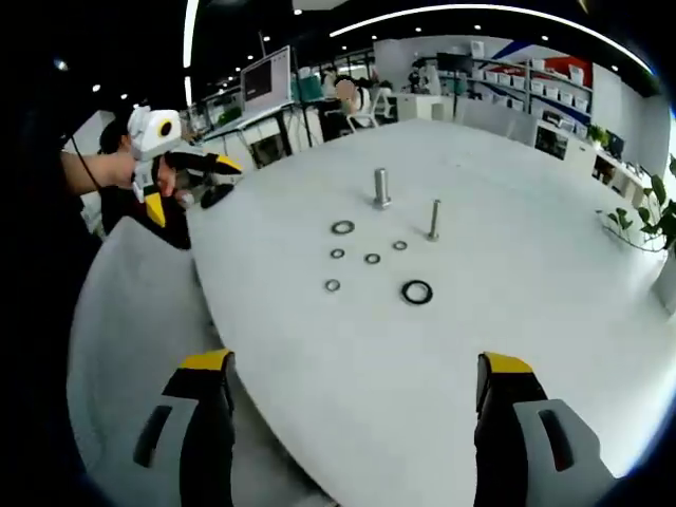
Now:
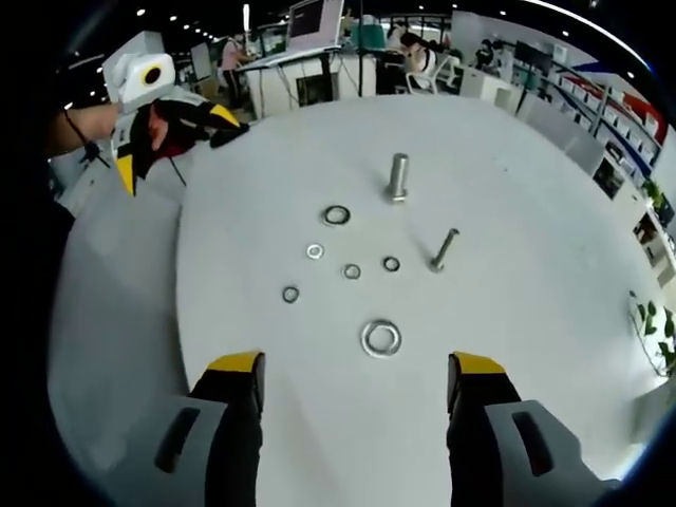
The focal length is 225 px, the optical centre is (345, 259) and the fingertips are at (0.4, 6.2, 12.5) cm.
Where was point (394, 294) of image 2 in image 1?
[411, 262]
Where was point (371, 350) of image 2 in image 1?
[411, 302]
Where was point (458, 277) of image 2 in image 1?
[452, 239]
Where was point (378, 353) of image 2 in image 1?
[418, 303]
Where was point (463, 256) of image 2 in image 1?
[449, 226]
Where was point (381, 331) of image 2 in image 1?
[414, 288]
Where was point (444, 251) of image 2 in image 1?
[434, 220]
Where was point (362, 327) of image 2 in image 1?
[399, 290]
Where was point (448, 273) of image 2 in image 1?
[444, 238]
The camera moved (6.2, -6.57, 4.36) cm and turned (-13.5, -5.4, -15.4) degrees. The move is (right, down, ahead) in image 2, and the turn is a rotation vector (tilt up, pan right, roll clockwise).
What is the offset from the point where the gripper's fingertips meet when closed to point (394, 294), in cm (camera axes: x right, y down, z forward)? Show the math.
Same point in image 1: (411, 262)
Lens distortion: small
With the camera's turn undone = (411, 262) rotated by (13.5, 5.4, 15.4) degrees = (440, 230)
Parallax in y = 230 - 294 = -64 px
Pixels from centre = 230 - 259 = -29 px
Depth = (focal length * move down - pixels from centre * move ahead) / parallax = (225 * (-6.57) - (-29) * 4.36) / (-64) = (-1478.25 - (-126.44)) / (-64) = -1351.81 / (-64) = 21.1 cm
Right of the camera: about 4.7 cm
Down from the camera: about 3.4 cm
From the fingertips = (right, down, depth) - fingertips = (4.7, 3.4, 21.1) - (0.4, 6.2, 12.5) = (4.3, -2.8, 8.6) cm
Is that point where the fingertips would close? no
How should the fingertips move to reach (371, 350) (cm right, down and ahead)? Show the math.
Same point in image 1: (411, 302)
Lens distortion: small
With the camera's turn undone = (411, 302) rotated by (13.5, 5.4, 15.4) degrees = (426, 268)
Parallax in y = 268 - 350 = -82 px
Pixels from centre = 268 - 259 = 9 px
Depth = (focal length * move down - pixels from centre * move ahead) / parallax = (225 * (-6.57) - 9 * 4.36) / (-82) = (-1478.25 - 39.24) / (-82) = -1517.49 / (-82) = 18.5 cm
Right of the camera: about 2.2 cm
Down from the camera: about 8.0 cm
From the fingertips = (right, down, depth) - fingertips = (2.2, 8.0, 18.5) - (0.4, 6.2, 12.5) = (1.8, 1.8, 6.0) cm
Is that point where the fingertips would close? no
